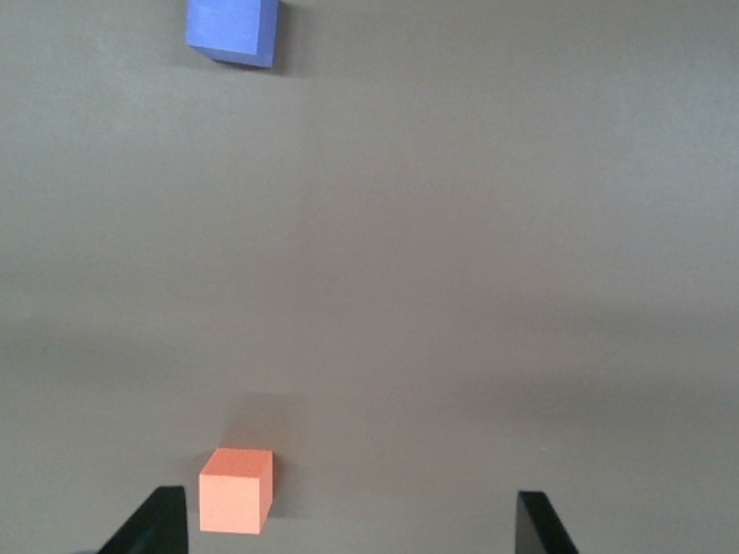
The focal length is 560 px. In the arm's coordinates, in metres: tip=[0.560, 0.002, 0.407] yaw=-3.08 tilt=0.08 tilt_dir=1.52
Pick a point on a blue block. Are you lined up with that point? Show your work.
Blue block: pixel (231, 5)
Going straight down, the gripper lands at: (381, 278)
Gap right in the image ≈ -0.118 m
Gap up in the image ≈ 0.239 m
Image right, in the arm's axes = (cos(yaw), sin(yaw)) = (cos(-3.08), sin(-3.08)) = (-0.998, -0.062)
Image up, in the arm's axes = (-sin(yaw), cos(yaw)) = (0.062, -0.998)
Move = gap right · image right + gap up · image up = -0.118 · (-0.998, -0.062) + 0.239 · (0.062, -0.998) = (0.133, -0.231) m
New position = tip + move = (0.560, 0.002) + (0.133, -0.231) = (0.693, -0.229) m
Distance to move = √(0.133² + (-0.231)²) = 0.267 m
Lined up (within 0.02 m)? 0.267 ≥ 0.02, so no
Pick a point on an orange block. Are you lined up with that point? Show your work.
Orange block: pixel (236, 476)
Going straight down, the gripper lands at: (381, 278)
Gap right in the image ≈ -0.146 m
Gap up in the image ≈ -0.187 m
Image right, in the arm's axes = (cos(yaw), sin(yaw)) = (cos(-3.08), sin(-3.08)) = (-0.998, -0.062)
Image up, in the arm's axes = (-sin(yaw), cos(yaw)) = (0.062, -0.998)
Move = gap right · image right + gap up · image up = -0.146 · (-0.998, -0.062) + (-0.187) · (0.062, -0.998) = (0.134, 0.196) m
New position = tip + move = (0.560, 0.002) + (0.134, 0.196) = (0.694, 0.198) m
Distance to move = √(0.134² + 0.196²) = 0.237 m
Lined up (within 0.02 m)? 0.237 ≥ 0.02, so no
